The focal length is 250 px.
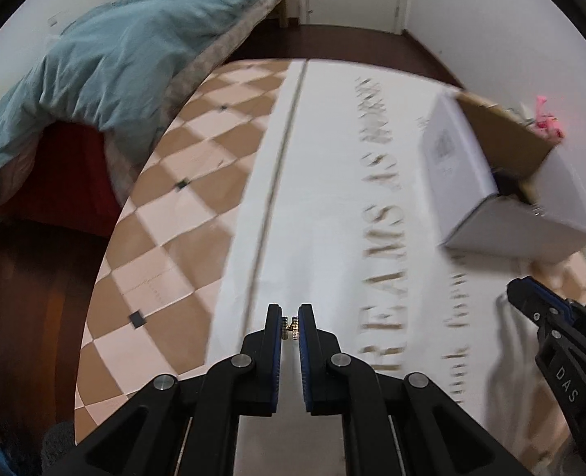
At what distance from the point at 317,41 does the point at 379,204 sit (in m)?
1.833

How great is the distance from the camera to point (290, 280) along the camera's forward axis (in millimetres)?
164

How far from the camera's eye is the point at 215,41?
401 mm

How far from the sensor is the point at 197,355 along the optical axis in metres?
0.141

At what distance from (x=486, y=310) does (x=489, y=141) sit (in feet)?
0.463

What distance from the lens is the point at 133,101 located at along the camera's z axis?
0.725ft

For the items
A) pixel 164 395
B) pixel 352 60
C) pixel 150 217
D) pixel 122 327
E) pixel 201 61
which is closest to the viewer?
pixel 164 395

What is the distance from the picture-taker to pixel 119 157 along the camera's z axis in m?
0.275

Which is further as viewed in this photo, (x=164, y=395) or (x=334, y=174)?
(x=334, y=174)

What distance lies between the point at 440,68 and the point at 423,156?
1.688 meters

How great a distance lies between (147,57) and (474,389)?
472 mm

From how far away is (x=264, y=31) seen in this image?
155.8cm

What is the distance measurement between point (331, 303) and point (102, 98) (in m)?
0.326

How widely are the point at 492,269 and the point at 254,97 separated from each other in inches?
12.11

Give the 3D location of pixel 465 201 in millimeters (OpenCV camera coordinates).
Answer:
(113, -24, 135)

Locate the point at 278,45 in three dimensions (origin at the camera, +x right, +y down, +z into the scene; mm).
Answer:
(-90, -1331, 1357)

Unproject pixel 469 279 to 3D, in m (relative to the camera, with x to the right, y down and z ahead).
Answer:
(0.137, 0.031, 0.159)

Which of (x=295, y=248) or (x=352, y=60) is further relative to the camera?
(x=352, y=60)

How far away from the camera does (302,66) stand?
0.307 m

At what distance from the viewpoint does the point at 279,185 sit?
0.200 meters

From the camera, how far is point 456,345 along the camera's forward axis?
13.7cm

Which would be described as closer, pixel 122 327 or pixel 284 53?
pixel 122 327

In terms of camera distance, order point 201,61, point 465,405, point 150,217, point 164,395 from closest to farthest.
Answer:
point 164,395
point 465,405
point 150,217
point 201,61
